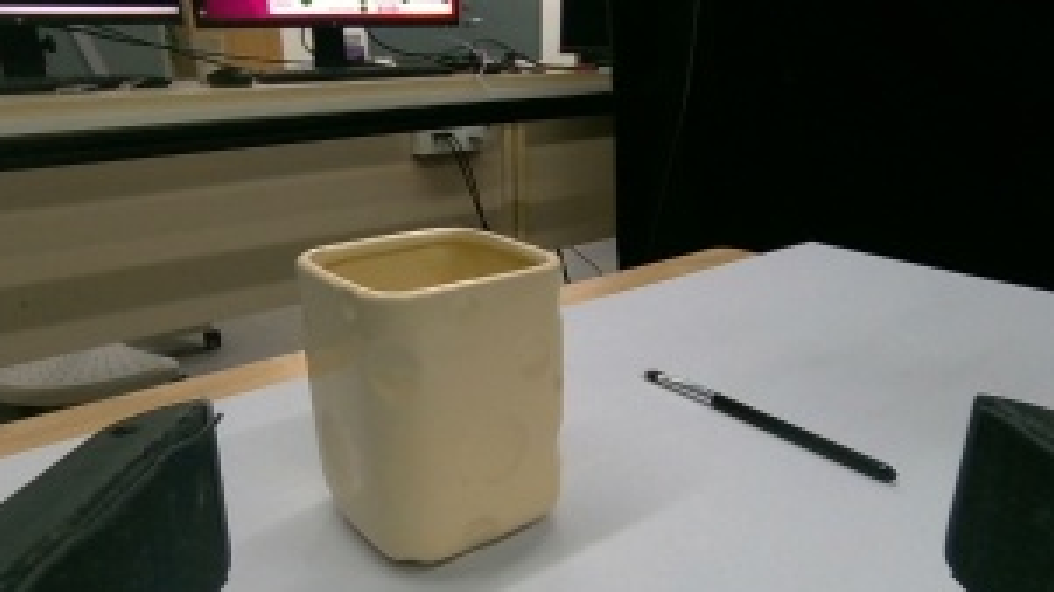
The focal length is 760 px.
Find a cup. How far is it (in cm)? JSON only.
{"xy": [428, 303], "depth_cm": 24.1}
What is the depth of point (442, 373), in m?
0.251
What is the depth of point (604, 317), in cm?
54.8
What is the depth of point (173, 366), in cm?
188.2
